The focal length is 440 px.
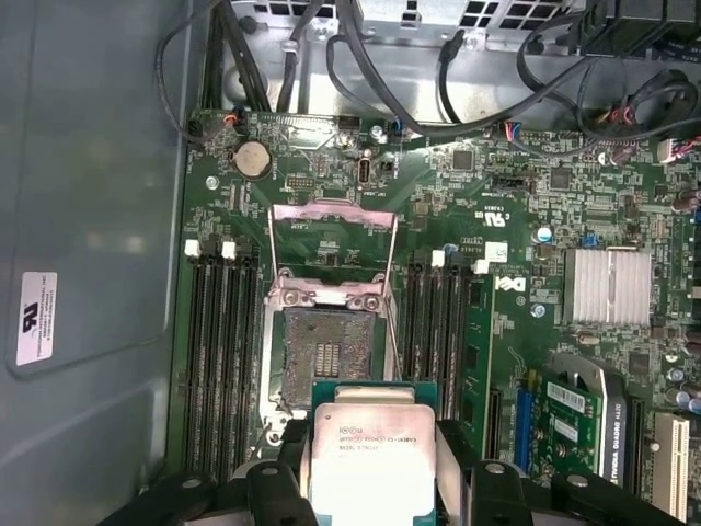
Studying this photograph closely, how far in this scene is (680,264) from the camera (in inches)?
9.96

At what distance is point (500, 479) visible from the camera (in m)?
0.10

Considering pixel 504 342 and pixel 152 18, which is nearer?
pixel 152 18

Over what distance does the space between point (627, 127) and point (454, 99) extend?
0.332 feet

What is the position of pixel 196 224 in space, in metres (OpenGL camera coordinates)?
(-0.089, 0.026, -0.254)

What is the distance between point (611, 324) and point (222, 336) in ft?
0.74

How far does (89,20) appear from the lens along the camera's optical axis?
0.16 metres

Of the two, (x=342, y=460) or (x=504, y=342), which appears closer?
(x=342, y=460)

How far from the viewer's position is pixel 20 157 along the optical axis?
12.8 cm

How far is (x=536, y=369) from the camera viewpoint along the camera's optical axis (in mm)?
252

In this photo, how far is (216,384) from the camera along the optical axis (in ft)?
0.82

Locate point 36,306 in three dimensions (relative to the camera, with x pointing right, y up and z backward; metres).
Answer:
(-0.103, -0.013, -0.142)

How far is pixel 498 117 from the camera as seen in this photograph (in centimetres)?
24.8

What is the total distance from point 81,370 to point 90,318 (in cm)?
2.1

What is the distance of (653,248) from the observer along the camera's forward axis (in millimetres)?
254

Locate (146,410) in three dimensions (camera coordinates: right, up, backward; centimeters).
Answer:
(-10.9, -7.7, -23.3)

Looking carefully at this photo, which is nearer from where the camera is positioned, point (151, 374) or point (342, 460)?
point (342, 460)

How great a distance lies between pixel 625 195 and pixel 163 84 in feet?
0.87

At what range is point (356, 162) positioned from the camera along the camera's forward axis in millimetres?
256

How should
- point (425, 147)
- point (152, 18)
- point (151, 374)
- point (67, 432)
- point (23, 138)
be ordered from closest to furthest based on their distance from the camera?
point (23, 138)
point (67, 432)
point (152, 18)
point (151, 374)
point (425, 147)

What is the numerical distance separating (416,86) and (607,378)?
0.639ft

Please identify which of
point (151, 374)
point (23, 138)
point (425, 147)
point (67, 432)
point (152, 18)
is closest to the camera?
point (23, 138)
